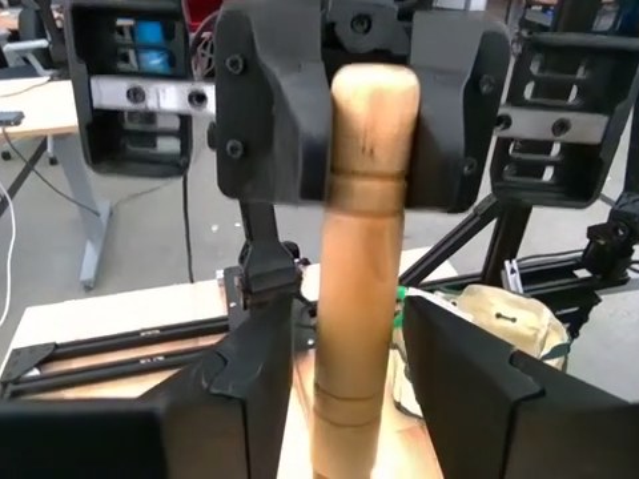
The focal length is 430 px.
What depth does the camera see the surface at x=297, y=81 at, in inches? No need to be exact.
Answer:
approx. 4 inches
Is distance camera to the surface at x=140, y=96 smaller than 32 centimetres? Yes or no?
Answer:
yes
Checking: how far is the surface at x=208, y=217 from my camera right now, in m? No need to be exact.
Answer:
approx. 2.52 metres
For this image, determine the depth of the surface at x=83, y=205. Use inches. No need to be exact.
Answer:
approx. 86 inches
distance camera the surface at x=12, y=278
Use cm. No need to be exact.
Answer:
approx. 207 centimetres
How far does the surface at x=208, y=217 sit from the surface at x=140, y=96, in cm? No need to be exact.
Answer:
approx. 246 centimetres
